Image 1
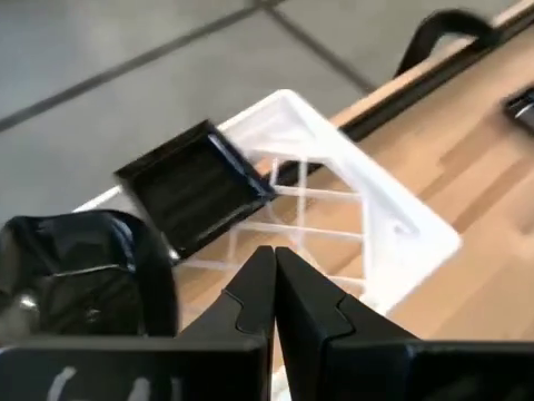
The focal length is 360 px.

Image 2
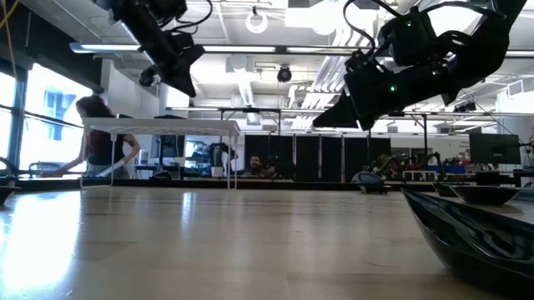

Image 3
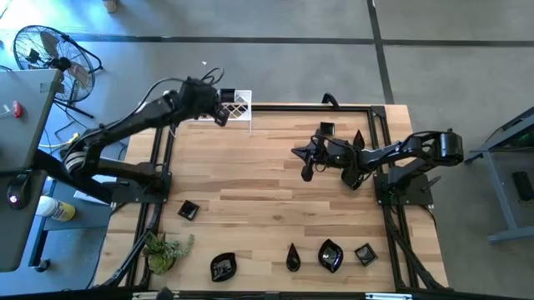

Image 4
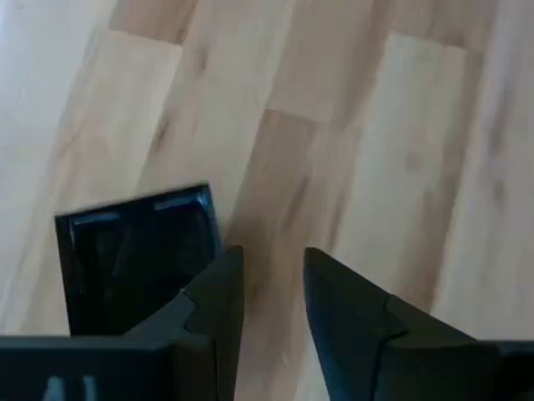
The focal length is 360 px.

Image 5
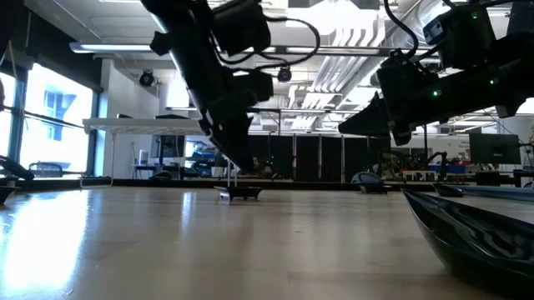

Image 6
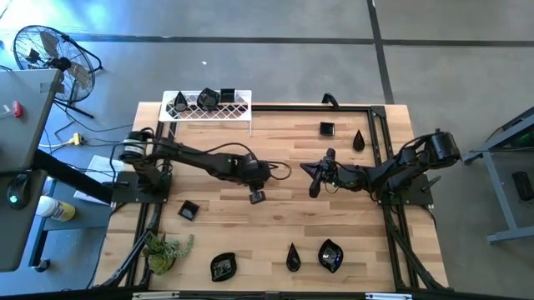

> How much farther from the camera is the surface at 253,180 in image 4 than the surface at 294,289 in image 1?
0.076 metres
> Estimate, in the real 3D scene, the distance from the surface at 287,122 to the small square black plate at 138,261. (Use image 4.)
roughly 0.086 metres
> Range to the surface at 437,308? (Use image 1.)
roughly 0.319 metres
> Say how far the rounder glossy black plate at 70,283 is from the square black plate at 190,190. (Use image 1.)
roughly 0.072 metres
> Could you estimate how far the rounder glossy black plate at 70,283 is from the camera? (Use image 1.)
roughly 0.156 metres
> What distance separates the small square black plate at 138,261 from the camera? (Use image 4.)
roughly 0.141 metres
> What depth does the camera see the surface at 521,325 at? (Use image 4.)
roughly 0.147 metres
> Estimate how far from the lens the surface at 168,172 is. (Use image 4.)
roughly 0.155 metres
